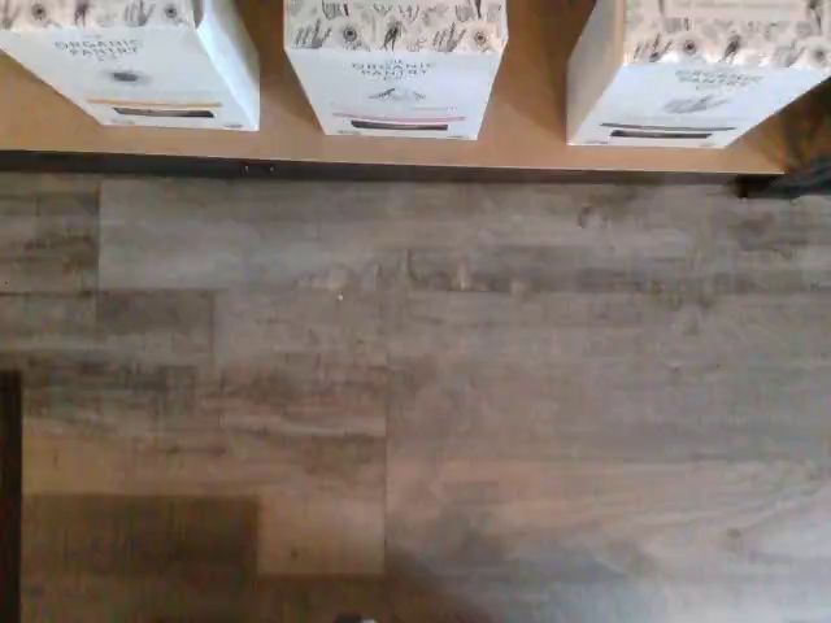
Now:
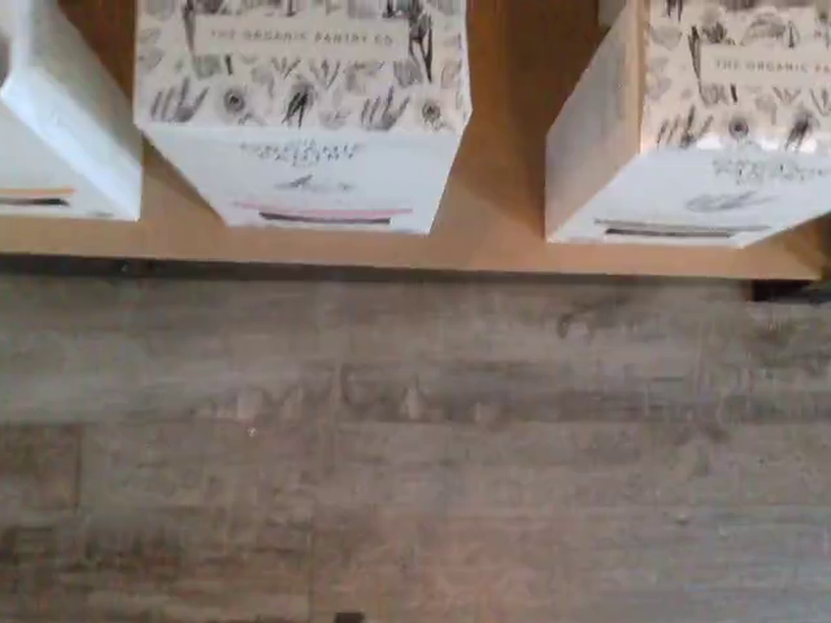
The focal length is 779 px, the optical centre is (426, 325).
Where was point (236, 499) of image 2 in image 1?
[330, 347]
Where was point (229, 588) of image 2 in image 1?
[325, 413]
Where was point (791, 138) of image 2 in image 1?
[726, 54]
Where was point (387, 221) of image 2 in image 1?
[445, 127]
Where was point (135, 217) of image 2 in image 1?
[256, 128]
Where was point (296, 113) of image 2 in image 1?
[390, 41]
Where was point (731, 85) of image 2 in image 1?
[685, 18]
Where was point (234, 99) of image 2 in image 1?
[350, 32]
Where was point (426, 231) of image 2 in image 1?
[474, 137]
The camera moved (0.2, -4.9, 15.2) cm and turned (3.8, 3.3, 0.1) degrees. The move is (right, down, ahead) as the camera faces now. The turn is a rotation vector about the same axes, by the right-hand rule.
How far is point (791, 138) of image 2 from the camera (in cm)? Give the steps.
Match in image 1: (726, 54)
Lens distortion: small
Without the rotation = (726, 54) rotated by (-3.8, -3.3, -0.1) degrees = (670, 115)
Parallax in x = 670 - 791 = -121 px
Pixels from centre = 670 - 426 = 244 px
Depth = (focal length × move right - pixels from centre × move ahead) / parallax = (779 × 0.2 - 244 × 15.2) / (-121) = (155.8 - 3708.8) / (-121) = -3553 / (-121) = 29.4 cm
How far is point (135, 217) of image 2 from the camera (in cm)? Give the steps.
Match in image 1: (256, 128)
Lens distortion: small
Without the rotation = (256, 128) rotated by (-3.8, -3.3, -0.1) degrees = (211, 180)
Parallax in x = 211 - 135 = 76 px
Pixels from centre = 211 - 426 = -215 px
Depth = (focal length × move right - pixels from centre × move ahead) / parallax = (779 × 0.2 - (-215) × 15.2) / 76 = (155.8 - (-3268)) / 76 = 3423.8 / 76 = 45.1 cm
